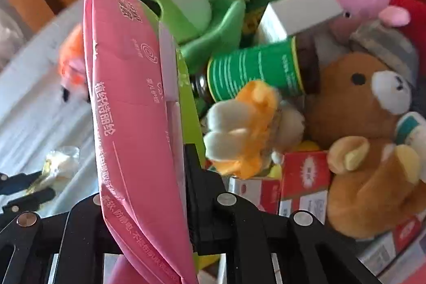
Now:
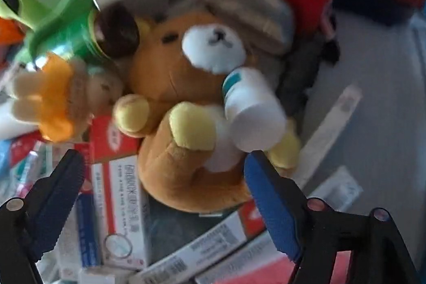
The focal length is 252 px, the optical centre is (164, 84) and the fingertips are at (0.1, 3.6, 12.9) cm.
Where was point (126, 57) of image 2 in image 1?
[314, 93]
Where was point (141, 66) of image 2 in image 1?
[332, 104]
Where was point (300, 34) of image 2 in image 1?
[420, 76]
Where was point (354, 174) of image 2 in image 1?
out of view
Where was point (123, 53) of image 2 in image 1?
[312, 88]
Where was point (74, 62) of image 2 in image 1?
[276, 95]
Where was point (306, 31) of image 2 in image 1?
[425, 74]
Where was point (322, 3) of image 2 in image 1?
out of view
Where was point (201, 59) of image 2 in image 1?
[387, 103]
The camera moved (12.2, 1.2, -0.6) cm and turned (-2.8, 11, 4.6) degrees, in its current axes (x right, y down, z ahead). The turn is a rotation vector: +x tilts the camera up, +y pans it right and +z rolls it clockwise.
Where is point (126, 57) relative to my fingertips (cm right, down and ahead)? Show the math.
Match in image 1: (314, 93)
Lens distortion: too large to triangulate
Estimated depth ≈ 21.7 cm
Right of the camera = (x - centre x) * depth / focal length = (126 - 164) * 21.7 / 252 = -3.3 cm
Down from the camera = (y - centre y) * depth / focal length = (57 - 84) * 21.7 / 252 = -2.3 cm
Offset = (right, down, depth) - fingertips = (-3.3, -2.3, 21.7) - (0.1, 3.6, 12.9) = (-3.4, -5.9, 8.8) cm
If I closed now, would that point be between the fingertips? no
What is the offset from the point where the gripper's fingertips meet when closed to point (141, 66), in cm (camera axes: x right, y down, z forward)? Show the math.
Match in image 1: (332, 104)
Lens distortion: too large to triangulate
Estimated depth ≈ 20.0 cm
Right of the camera = (x - centre x) * depth / focal length = (141 - 164) * 20.0 / 252 = -1.8 cm
Down from the camera = (y - centre y) * depth / focal length = (66 - 84) * 20.0 / 252 = -1.4 cm
Offset = (right, down, depth) - fingertips = (-1.8, -1.4, 20.0) - (0.1, 3.6, 12.9) = (-1.9, -5.0, 7.1) cm
If I closed now, would that point be between the fingertips? no
